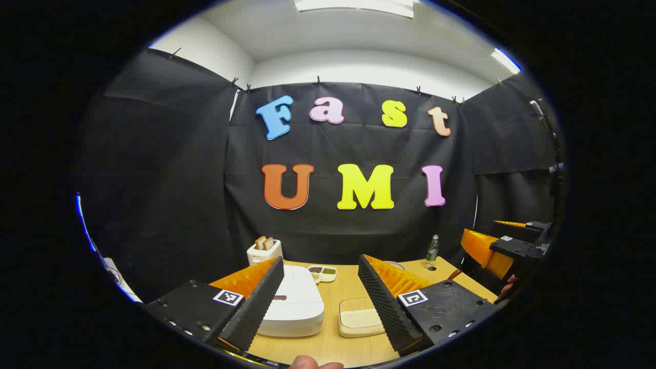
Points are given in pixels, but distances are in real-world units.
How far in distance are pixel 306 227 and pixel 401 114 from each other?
3.271 feet

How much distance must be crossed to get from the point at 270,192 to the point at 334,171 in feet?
1.30

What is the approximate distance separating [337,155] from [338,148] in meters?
0.05

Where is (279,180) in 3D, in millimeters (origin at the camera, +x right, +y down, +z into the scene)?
(-278, -41, 911)

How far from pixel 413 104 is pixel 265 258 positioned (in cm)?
133.9

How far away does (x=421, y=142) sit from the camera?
0.88 metres

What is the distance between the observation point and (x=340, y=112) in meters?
0.92

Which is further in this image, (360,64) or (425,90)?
(360,64)

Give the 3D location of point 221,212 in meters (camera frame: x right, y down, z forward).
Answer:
(-0.621, 0.172, 0.802)

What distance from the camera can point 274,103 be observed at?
92.1cm

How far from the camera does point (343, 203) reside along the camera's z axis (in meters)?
0.90

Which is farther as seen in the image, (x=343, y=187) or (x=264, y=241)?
(x=343, y=187)

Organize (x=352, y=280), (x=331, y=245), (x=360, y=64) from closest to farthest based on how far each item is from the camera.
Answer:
(x=352, y=280)
(x=331, y=245)
(x=360, y=64)

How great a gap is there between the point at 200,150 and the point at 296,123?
1.977 feet

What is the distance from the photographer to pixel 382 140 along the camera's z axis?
906mm

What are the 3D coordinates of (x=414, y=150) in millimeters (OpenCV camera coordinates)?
(541, -250, 890)

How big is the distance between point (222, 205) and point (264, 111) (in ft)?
2.37

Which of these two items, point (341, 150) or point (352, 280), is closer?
point (352, 280)

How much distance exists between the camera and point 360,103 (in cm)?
91.5

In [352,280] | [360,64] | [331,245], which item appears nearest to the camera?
[352,280]

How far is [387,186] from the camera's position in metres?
0.91

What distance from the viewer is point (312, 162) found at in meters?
0.92

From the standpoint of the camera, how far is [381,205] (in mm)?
897
